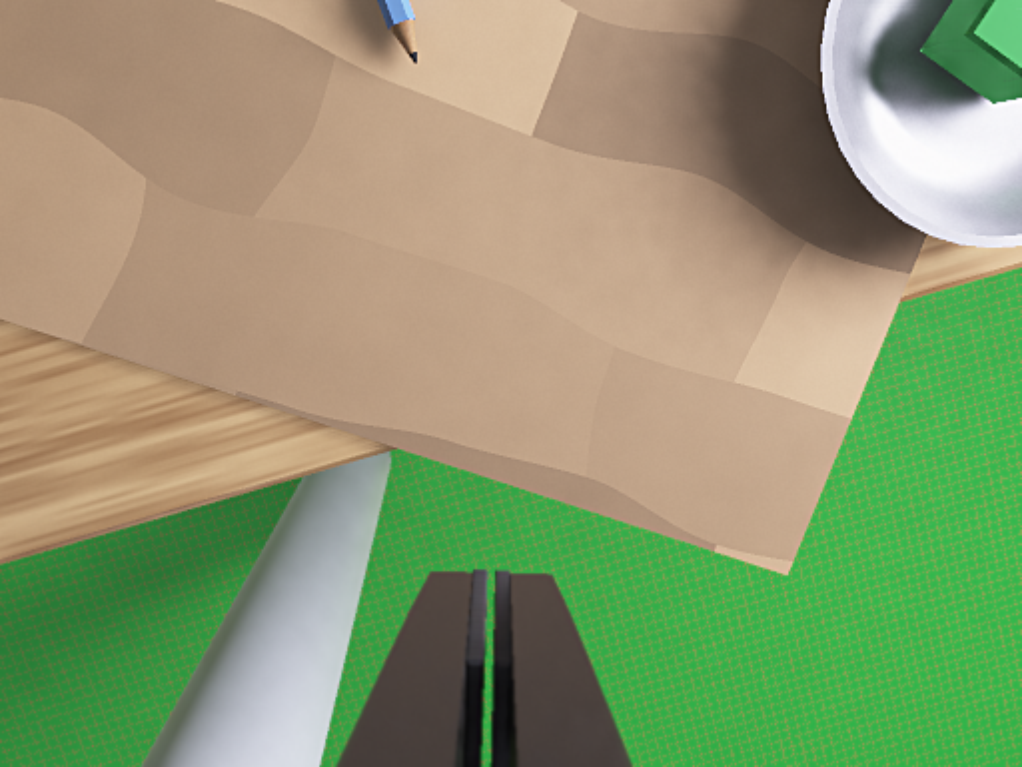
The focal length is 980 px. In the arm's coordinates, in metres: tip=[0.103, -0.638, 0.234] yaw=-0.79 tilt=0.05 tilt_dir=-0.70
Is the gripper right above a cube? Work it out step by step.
Cube: pixel (981, 46)
Going straight down, the gripper lands at: (469, 416)
Error right in the image ≈ 0.129 m
Error up in the image ≈ 0.106 m
Image right, in the arm's axes = (cos(yaw), sin(yaw)) = (cos(-0.79), sin(-0.79)) = (0.704, -0.710)
Image up, in the arm's axes = (-sin(yaw), cos(yaw)) = (0.710, 0.704)
Move = error right · image right + error up · image up = 0.129 · (0.704, -0.710) + 0.106 · (0.710, 0.704) = (0.166, -0.017) m
Target = tip + move = (0.103, -0.638) + (0.166, -0.017) = (0.269, -0.655) m
Distance to move = √(0.166² + (-0.017)²) = 0.167 m
Lined up (within 0.02 m)? 0.167 ≥ 0.02, so no
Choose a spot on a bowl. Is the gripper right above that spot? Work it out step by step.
Bowl: pixel (921, 124)
Going straight down, the gripper lands at: (469, 416)
Error right in the image ≈ 0.127 m
Error up in the image ≈ 0.088 m
Image right, in the arm's axes = (cos(yaw), sin(yaw)) = (cos(-0.79), sin(-0.79)) = (0.704, -0.710)
Image up, in the arm's axes = (-sin(yaw), cos(yaw)) = (0.710, 0.704)
Move = error right · image right + error up · image up = 0.127 · (0.704, -0.710) + 0.088 · (0.710, 0.704) = (0.152, -0.028) m
Target = tip + move = (0.103, -0.638) + (0.152, -0.028) = (0.255, -0.666) m
Distance to move = √(0.152² + (-0.028)²) = 0.155 m
Lined up (within 0.02 m)? 0.155 ≥ 0.02, so no
